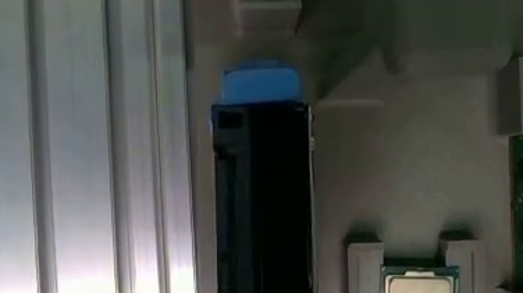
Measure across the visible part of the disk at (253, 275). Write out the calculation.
Physical span ≈ 2.2 cm
Endpoints: (218, 275), (314, 275)
Span in pixels = 314 − 218 = 96 px
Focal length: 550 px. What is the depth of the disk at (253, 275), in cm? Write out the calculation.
Distance from the camera = focal length × physical span ÷ span in pixels = 550 × 2.2 ÷ 96 = 12.6 cm
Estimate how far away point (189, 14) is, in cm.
28.0
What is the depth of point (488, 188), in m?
0.27
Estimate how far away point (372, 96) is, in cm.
27.3
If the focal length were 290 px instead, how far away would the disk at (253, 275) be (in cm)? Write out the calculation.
Distance from the camera = focal length × physical span ÷ span in pixels = 290 × 2.2 ÷ 96 = 6.6 cm
